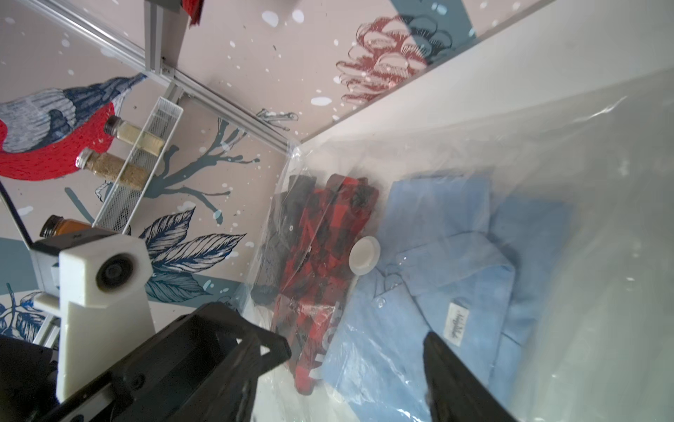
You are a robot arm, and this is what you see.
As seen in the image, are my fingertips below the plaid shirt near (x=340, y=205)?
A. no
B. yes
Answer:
B
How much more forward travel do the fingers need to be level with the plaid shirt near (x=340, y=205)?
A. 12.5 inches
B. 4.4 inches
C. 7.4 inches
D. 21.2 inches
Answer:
A
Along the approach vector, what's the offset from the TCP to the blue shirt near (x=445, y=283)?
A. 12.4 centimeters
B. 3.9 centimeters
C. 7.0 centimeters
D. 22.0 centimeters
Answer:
A
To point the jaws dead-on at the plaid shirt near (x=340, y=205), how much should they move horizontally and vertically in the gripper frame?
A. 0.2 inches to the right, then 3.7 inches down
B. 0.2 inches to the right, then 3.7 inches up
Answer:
A
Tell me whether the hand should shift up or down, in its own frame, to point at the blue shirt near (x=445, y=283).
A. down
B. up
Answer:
A
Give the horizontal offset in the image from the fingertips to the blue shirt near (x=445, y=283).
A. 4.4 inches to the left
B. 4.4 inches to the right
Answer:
B
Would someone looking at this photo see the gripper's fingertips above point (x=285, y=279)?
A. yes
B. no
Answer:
B
